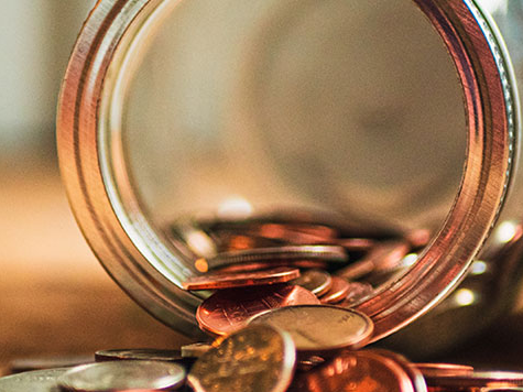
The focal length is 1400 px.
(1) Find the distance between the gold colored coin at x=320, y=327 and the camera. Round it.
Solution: The depth is 0.22 m.
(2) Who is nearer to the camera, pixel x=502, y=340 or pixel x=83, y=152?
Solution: The closer one is pixel x=83, y=152.
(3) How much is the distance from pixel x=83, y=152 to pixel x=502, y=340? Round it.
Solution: I get 0.10 m.
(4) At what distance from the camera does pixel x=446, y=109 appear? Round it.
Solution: Estimated at 0.35 m.
